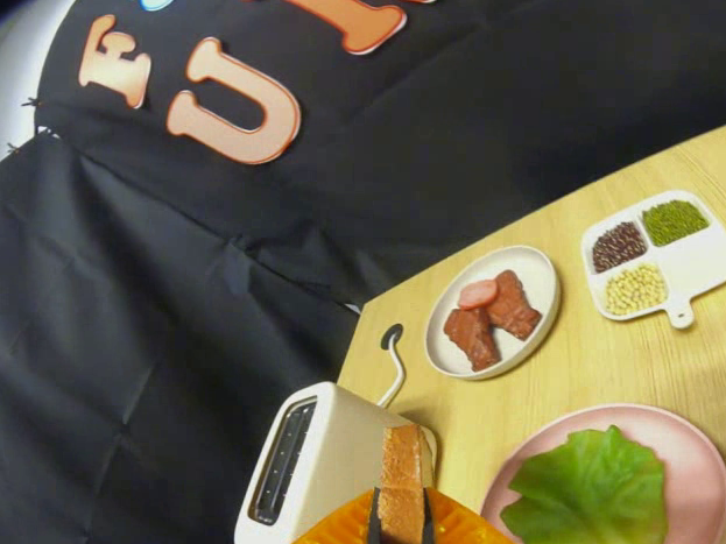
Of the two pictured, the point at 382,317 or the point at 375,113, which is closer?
the point at 375,113

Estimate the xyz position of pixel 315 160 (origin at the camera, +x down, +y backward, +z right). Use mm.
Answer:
(-271, -767, -102)

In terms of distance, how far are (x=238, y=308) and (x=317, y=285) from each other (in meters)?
0.24

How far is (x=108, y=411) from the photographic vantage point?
773 mm

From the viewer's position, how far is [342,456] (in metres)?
0.29

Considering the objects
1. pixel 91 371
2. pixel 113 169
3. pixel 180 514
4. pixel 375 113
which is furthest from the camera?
pixel 113 169

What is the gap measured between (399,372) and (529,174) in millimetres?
434

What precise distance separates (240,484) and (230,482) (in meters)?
0.03

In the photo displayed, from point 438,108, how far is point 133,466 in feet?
3.64

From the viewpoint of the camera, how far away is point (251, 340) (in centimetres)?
104.3

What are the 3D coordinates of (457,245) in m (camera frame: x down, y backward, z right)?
(-0.071, -0.820, 0.204)

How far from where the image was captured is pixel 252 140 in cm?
77.6

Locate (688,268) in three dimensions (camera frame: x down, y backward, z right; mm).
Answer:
(-20, -252, 287)

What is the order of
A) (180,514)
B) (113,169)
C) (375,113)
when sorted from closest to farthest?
(375,113), (180,514), (113,169)

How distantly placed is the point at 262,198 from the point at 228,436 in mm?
706

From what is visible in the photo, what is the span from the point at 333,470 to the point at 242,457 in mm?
743

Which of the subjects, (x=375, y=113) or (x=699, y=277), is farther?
(x=375, y=113)

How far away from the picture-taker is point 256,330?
1.05 metres

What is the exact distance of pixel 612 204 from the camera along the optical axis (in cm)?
41.5

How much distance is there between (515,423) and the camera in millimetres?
317

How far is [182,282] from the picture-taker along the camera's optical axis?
1035 mm

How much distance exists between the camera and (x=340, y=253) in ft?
3.43

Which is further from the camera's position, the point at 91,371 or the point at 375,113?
the point at 91,371
